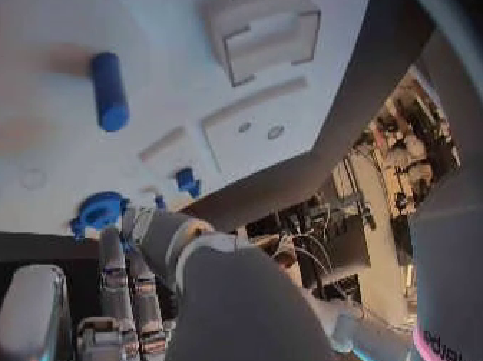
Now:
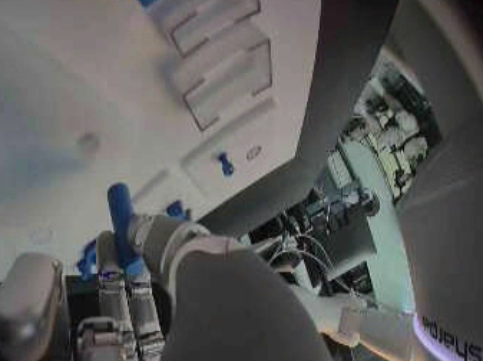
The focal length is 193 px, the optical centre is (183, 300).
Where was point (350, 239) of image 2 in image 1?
[346, 249]
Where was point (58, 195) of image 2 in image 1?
[58, 132]
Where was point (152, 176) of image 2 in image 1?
[167, 133]
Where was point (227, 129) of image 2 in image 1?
[255, 98]
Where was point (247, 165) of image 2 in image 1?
[266, 145]
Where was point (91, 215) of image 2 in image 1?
[92, 166]
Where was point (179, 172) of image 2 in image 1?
[197, 134]
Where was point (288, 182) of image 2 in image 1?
[299, 177]
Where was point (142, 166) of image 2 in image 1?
[159, 118]
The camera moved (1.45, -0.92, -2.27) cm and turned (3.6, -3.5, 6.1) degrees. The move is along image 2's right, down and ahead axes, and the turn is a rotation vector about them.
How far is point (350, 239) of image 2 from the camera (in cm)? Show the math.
Match in image 1: (346, 249)
Lens distortion: too large to triangulate
Depth ≈ 110.4 cm
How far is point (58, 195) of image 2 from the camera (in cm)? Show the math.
Match in image 1: (58, 132)
Lens distortion: too large to triangulate
Depth ≈ 13.8 cm
